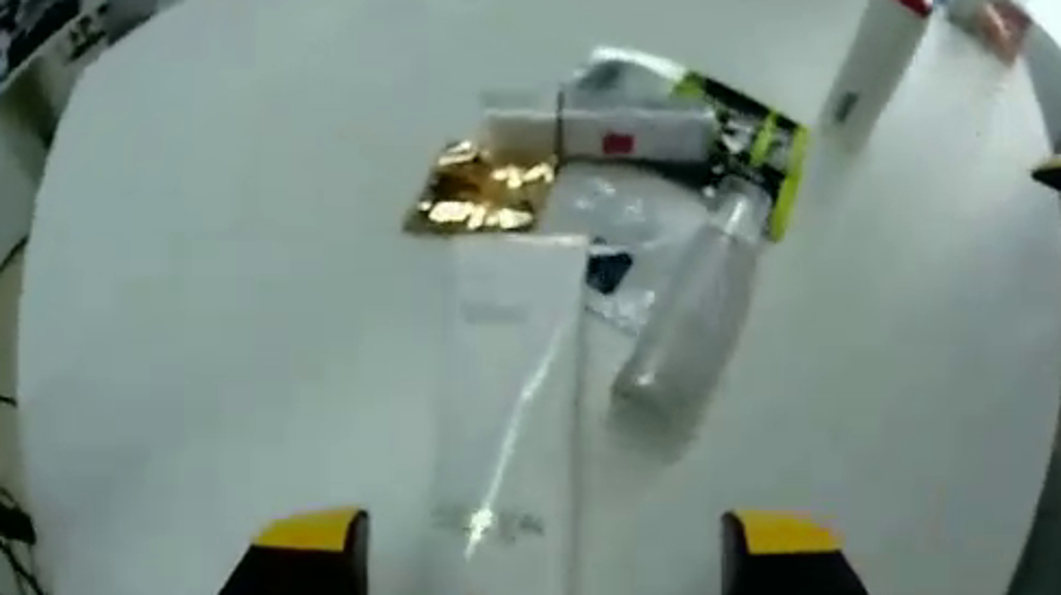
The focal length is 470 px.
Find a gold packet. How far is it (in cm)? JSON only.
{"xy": [481, 190], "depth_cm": 22.6}
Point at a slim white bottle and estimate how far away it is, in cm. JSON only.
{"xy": [670, 374], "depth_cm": 15.5}
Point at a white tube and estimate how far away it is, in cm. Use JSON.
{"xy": [501, 500], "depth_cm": 13.2}
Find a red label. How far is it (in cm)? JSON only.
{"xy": [616, 142], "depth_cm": 22.4}
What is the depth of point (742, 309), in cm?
19.9
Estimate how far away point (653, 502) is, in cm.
15.8
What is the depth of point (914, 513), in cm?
14.8
